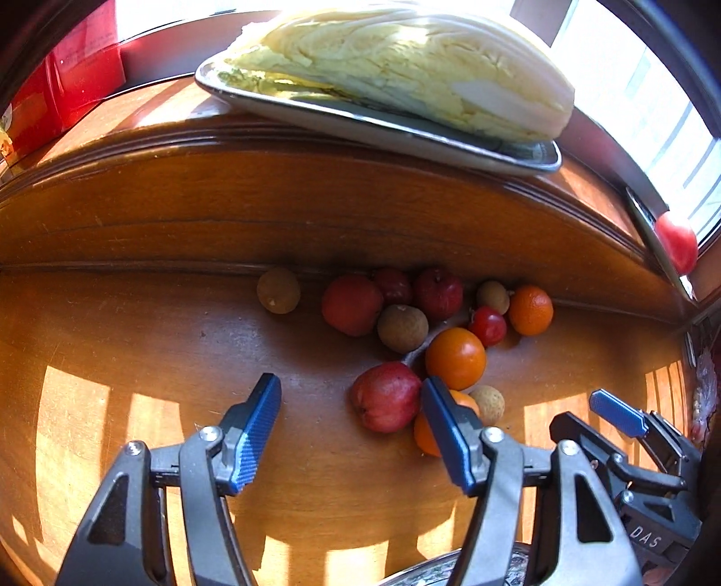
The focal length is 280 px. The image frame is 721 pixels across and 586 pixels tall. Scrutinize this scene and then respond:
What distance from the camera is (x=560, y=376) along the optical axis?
0.168 metres

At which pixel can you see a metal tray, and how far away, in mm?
(343, 118), 51 mm

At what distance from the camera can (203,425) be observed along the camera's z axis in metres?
0.120

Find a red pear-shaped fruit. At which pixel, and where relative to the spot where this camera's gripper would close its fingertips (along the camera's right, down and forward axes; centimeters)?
[386, 397], offset (1.7, 0.4, -1.7)

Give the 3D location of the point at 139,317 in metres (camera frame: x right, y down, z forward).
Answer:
(-0.132, 0.006, 0.137)

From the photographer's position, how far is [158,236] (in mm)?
130

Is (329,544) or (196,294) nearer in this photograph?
(329,544)

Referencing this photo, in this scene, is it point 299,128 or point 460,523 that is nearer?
point 299,128

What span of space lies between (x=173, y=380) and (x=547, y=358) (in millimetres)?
256

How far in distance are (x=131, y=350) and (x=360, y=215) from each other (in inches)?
6.05

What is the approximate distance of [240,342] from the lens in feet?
0.471

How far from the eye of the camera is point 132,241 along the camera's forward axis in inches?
5.13

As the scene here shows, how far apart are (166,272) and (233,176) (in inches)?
3.69

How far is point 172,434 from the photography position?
11.3 centimetres

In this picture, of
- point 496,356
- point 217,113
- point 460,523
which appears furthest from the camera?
point 496,356

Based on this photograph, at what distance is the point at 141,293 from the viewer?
0.144 metres

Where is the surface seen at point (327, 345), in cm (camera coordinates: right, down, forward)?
(-1.2, 2.1, 15.1)

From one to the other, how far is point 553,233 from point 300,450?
187 millimetres

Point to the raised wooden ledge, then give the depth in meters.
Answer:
(189,135), 0.086 meters

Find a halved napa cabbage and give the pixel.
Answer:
[406,68]

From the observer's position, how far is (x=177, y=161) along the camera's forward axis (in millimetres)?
91
